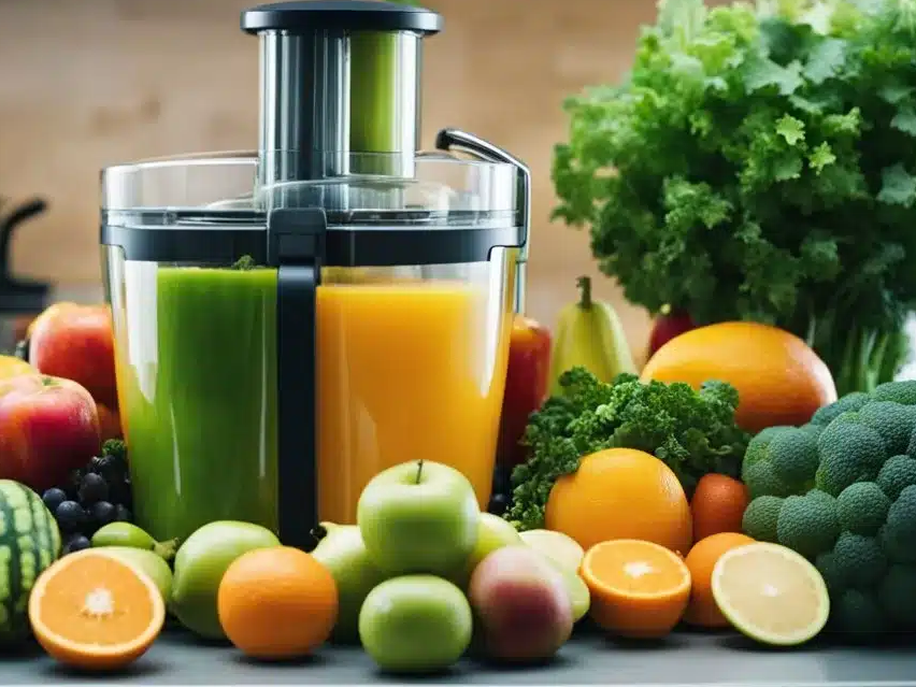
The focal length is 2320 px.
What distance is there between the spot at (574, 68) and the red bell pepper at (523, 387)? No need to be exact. 190 centimeters
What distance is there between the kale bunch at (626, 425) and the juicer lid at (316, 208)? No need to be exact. 25 centimeters
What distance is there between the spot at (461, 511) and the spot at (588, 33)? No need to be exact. 225 centimeters
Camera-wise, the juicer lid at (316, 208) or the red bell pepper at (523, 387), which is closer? the juicer lid
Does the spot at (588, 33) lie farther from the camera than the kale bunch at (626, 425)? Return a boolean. true
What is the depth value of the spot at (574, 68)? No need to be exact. 350 centimeters
